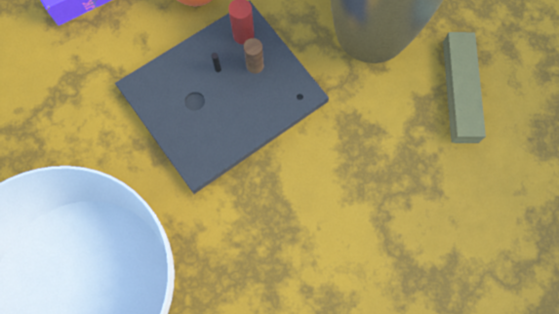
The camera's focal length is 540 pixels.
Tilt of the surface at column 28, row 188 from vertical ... 8°
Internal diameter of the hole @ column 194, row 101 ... 0.013 m
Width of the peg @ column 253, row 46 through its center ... 0.012 m
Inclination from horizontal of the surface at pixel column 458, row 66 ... 0°
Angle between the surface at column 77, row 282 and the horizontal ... 0°
